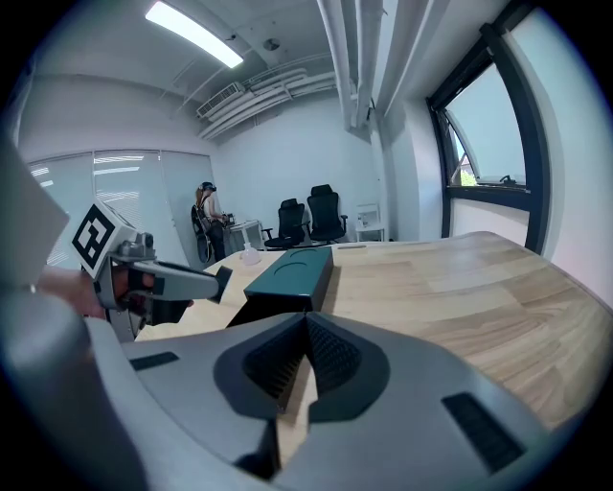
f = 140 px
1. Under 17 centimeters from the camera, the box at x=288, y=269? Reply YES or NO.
NO
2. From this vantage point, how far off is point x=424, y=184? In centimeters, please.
107.7 centimeters
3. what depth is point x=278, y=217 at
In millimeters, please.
2806 millimeters
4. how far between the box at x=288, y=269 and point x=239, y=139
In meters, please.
3.376 meters
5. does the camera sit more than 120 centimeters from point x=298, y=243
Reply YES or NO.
YES
